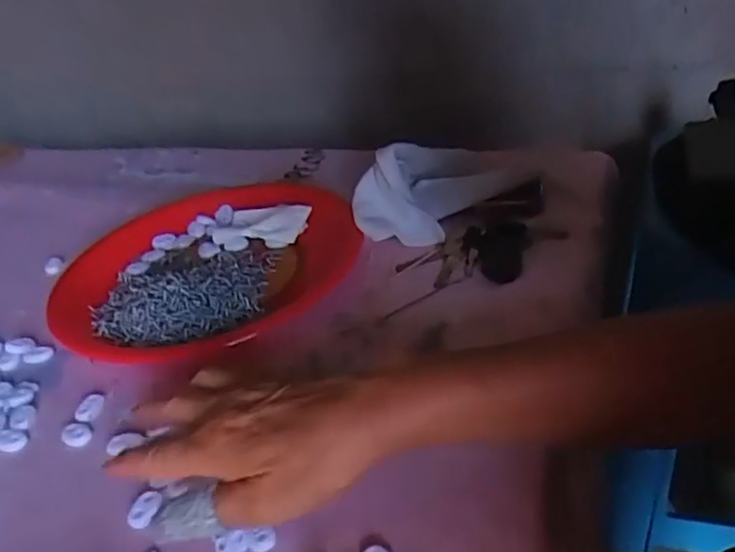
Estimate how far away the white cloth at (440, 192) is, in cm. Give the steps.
Opposite edges: (375, 159), (534, 176)
Real size ~ 15.2 cm
Size in pixels = sqrt((534 - 375)**2 + (176 - 159)**2) = 160 px
Focal length ~ 640 px
Distance from the camera = focal length * real size / size in pixels = 640 * 15.2 / 160 = 60.8 cm
